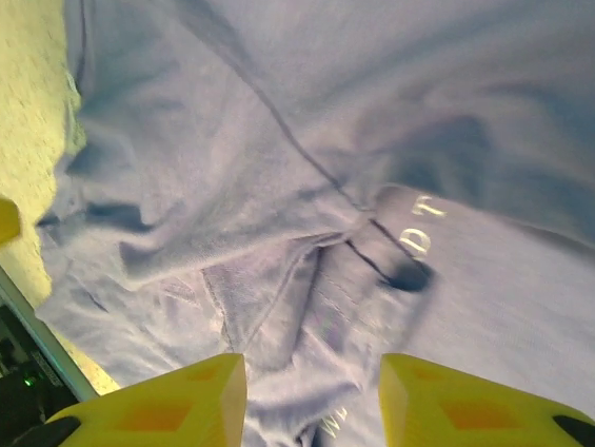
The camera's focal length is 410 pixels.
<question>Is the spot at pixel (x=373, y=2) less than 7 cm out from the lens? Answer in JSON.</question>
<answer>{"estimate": false}</answer>
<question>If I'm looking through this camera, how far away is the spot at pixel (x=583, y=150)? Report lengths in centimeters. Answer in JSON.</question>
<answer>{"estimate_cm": 11.1}</answer>
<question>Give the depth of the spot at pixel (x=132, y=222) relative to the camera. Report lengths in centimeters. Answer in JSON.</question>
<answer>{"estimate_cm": 24.7}</answer>
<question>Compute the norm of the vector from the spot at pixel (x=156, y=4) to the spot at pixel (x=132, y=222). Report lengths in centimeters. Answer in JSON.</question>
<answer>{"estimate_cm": 12.0}</answer>
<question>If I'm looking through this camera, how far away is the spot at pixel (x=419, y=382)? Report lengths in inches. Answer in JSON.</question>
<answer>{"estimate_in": 2.9}</answer>
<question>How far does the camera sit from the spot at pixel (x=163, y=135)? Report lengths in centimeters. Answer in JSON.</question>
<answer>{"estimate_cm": 21.8}</answer>
